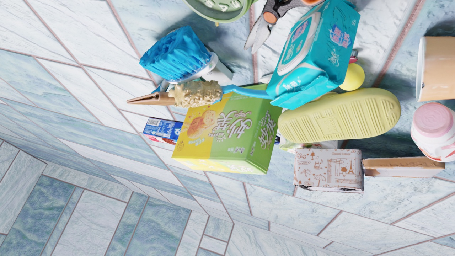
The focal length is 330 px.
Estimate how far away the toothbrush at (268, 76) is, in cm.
51.9
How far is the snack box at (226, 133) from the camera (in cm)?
65.7
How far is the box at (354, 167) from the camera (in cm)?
66.7
